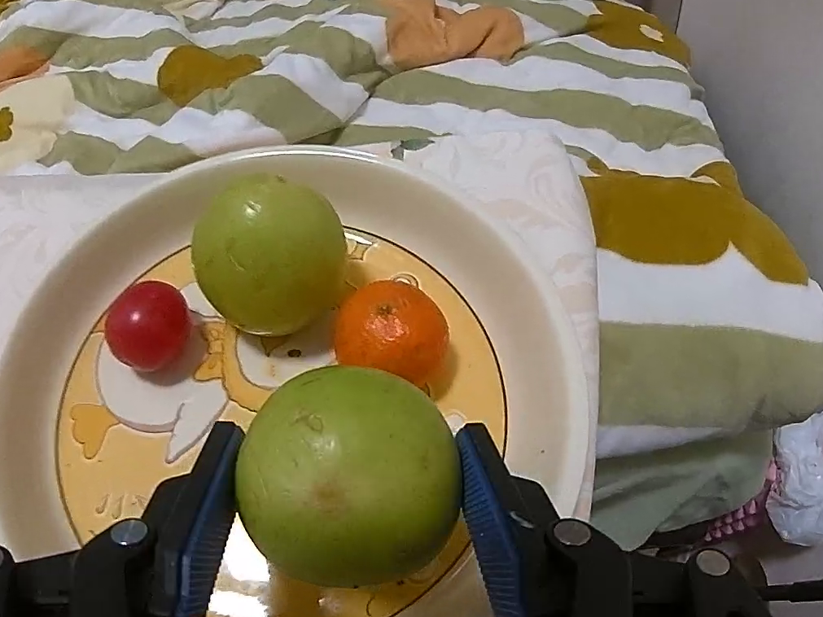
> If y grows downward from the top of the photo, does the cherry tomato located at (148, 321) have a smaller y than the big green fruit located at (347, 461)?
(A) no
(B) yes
B
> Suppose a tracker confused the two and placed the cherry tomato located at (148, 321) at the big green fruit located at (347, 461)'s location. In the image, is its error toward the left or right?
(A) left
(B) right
B
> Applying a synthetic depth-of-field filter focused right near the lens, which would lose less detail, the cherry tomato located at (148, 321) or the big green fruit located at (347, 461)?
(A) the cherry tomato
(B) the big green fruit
B
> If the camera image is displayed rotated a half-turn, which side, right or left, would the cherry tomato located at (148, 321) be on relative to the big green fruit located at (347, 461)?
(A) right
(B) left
A
